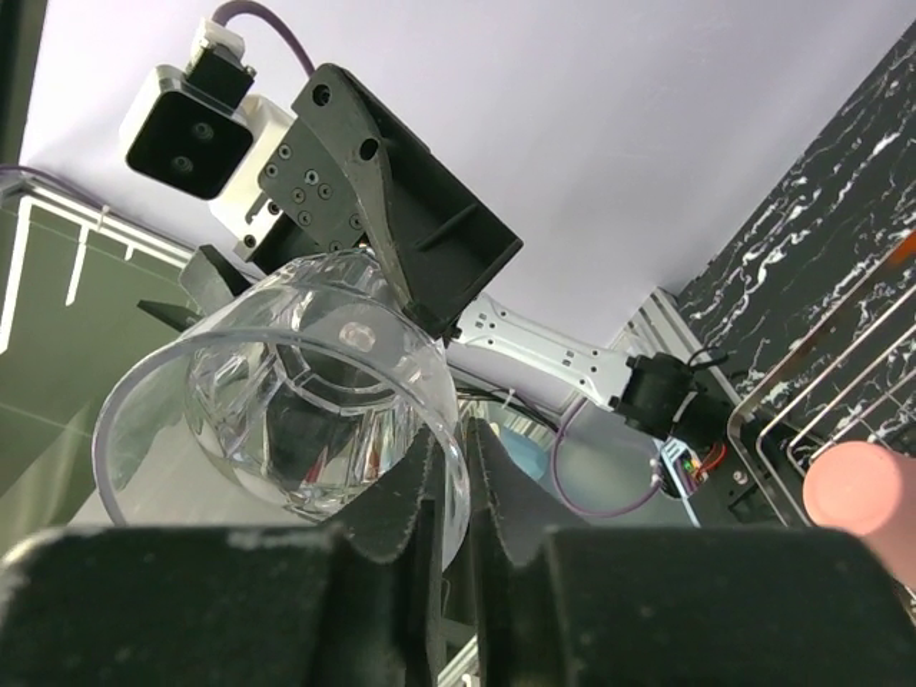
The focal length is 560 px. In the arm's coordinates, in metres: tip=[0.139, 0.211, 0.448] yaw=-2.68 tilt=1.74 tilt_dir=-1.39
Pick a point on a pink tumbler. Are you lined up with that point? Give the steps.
Pink tumbler: at (859, 494)
Where the gripper would land, going straight down: right of the image
Gap right in the image ≈ -0.007 m
Gap up in the image ≈ 0.115 m
Image right, in the arm's axes = (cos(yaw), sin(yaw)) = (cos(-2.68), sin(-2.68)) = (-0.895, -0.445)
Image up, in the arm's axes = (-sin(yaw), cos(yaw)) = (0.445, -0.895)
Move = gap right × image right + gap up × image up = -0.007 × (-0.895, -0.445) + 0.115 × (0.445, -0.895) = (0.057, -0.100) m
Target = tip + move = (0.139, 0.211) + (0.057, -0.100) = (0.196, 0.111) m
Distance to move = √(0.057² + (-0.100)²) = 0.115 m
Lined up (within 0.02 m)? 0.115 ≥ 0.02, so no
